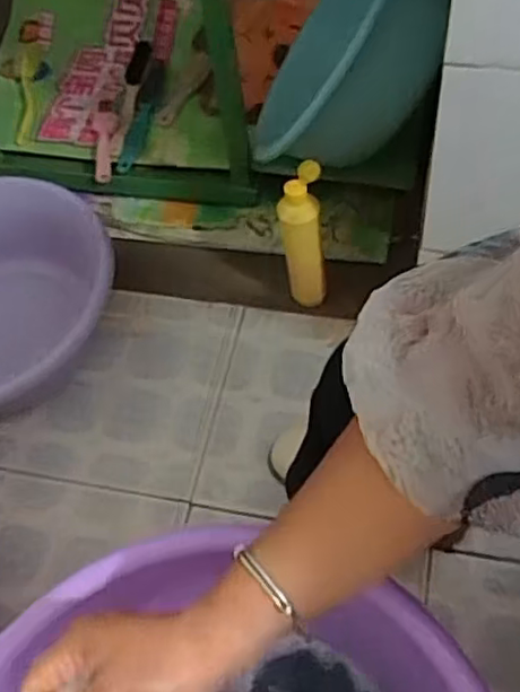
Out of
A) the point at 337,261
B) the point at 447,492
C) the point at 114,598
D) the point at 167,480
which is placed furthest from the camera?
the point at 337,261

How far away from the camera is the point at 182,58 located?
4.023ft

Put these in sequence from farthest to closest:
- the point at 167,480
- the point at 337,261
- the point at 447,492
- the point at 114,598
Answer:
the point at 337,261, the point at 167,480, the point at 114,598, the point at 447,492

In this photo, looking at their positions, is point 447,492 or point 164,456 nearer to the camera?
point 447,492

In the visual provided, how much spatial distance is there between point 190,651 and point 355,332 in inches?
7.50

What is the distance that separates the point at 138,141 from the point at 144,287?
0.855ft

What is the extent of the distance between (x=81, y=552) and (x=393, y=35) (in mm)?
715

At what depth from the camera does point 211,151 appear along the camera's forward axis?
1.267m

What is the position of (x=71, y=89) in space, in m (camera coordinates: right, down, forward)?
(-0.324, -0.441, 1.253)

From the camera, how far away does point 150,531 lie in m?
0.928

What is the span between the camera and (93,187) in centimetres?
116.5

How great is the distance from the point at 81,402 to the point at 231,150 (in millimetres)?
527

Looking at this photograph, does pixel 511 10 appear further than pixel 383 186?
No

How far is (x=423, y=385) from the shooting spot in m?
0.398

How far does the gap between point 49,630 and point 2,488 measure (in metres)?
0.506

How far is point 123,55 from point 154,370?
60.4cm

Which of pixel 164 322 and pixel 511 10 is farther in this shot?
pixel 164 322

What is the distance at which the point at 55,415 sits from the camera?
1015 mm

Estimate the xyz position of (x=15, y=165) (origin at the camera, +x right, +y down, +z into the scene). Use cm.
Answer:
(-40.1, -29.6, 120.6)

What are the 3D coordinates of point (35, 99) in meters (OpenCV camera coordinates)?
(-0.383, -0.420, 1.247)

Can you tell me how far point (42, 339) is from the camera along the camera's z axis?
1152 mm

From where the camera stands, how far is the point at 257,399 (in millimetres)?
997

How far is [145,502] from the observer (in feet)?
3.088
